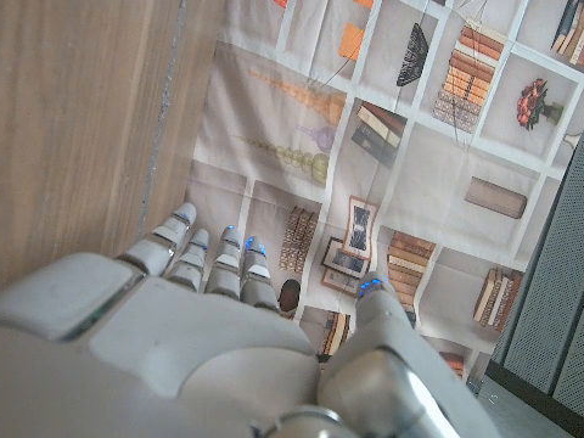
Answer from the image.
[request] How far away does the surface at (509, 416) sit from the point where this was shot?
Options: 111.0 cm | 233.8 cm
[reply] 111.0 cm
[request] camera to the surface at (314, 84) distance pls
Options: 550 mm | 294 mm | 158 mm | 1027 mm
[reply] 550 mm
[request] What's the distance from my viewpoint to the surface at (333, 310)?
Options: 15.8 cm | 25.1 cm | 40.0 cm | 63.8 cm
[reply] 63.8 cm
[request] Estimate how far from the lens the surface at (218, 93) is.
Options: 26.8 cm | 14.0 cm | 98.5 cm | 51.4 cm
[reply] 51.4 cm
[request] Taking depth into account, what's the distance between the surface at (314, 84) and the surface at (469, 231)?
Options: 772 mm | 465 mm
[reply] 465 mm
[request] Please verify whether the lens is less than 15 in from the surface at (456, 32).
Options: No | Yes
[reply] No
